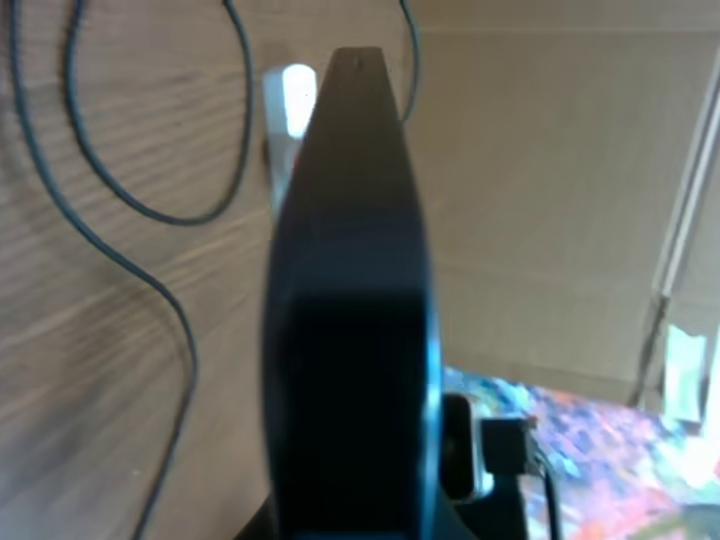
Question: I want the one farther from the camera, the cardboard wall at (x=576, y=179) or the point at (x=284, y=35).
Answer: The cardboard wall at (x=576, y=179).

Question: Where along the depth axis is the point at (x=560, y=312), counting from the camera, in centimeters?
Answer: 82.8 cm.

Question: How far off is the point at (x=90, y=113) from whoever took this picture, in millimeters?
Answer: 277 mm.

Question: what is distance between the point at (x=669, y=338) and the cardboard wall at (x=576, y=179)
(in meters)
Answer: 0.305 m.

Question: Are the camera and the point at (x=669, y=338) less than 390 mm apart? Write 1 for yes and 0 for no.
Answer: 0

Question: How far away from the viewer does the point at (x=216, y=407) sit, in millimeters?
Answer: 433 mm.

